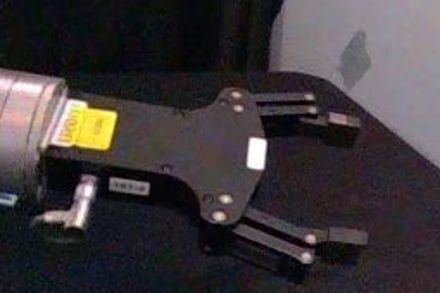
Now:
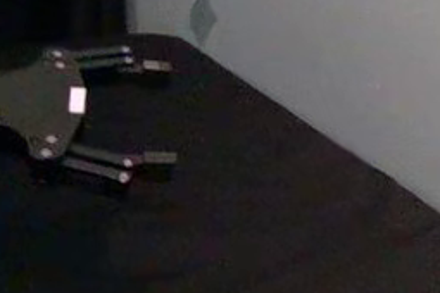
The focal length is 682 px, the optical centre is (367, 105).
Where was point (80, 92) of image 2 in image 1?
[260, 144]
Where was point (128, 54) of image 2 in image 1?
[312, 102]
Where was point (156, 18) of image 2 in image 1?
[302, 56]
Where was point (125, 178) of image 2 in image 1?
[307, 258]
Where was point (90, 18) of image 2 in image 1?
[235, 49]
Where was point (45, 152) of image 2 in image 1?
[219, 215]
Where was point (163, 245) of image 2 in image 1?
out of view
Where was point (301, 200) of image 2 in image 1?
out of view
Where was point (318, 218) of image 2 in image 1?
out of view
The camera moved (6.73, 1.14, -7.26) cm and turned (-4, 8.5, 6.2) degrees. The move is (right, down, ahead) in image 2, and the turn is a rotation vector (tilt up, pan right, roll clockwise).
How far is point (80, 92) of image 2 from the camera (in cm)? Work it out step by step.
In image 1: (260, 144)
Lens distortion: small
With the camera's turn undone = (260, 144) rotated by (4, -8.5, -6.2) degrees = (156, 114)
Parallax in x = 156 - 80 = 76 px
Pixels from centre = 156 - 367 = -211 px
Depth = (focal length · move right - pixels from centre · move ahead) / parallax = (682 · 6.73 - (-211) · (-7.26)) / 76 = (4589.86 - 1531.86) / 76 = 3058 / 76 = 40.2 cm
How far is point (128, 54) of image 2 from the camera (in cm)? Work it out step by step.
In image 1: (312, 102)
Lens distortion: small
With the camera's turn undone = (312, 102) rotated by (4, -8.5, -6.2) degrees = (205, 65)
Parallax in x = 205 - 128 = 77 px
Pixels from centre = 205 - 367 = -162 px
Depth = (focal length · move right - pixels from centre · move ahead) / parallax = (682 · 6.73 - (-162) · (-7.26)) / 77 = (4589.86 - 1176.12) / 77 = 3413.74 / 77 = 44.3 cm
